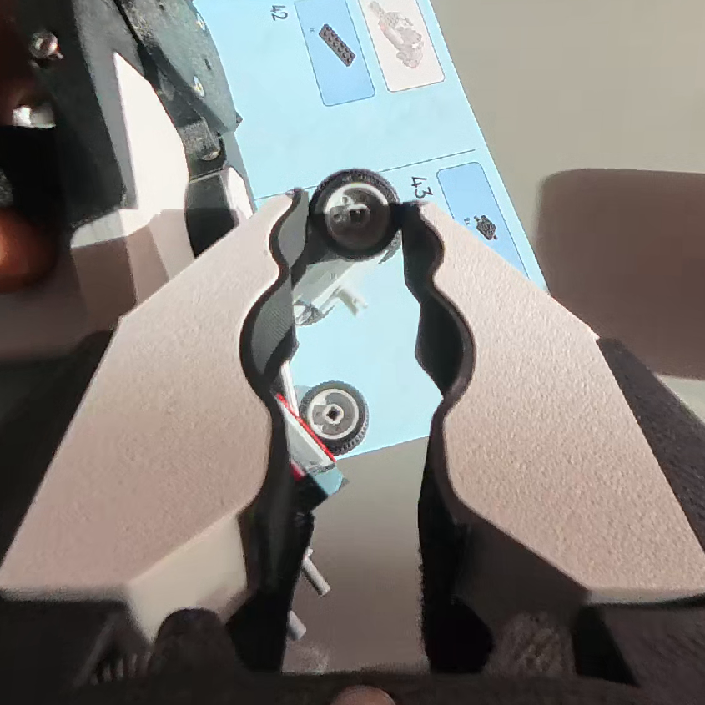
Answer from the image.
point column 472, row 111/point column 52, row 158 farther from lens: Point column 472, row 111
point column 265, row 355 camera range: 10.4 centimeters
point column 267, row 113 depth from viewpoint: 24.8 centimeters
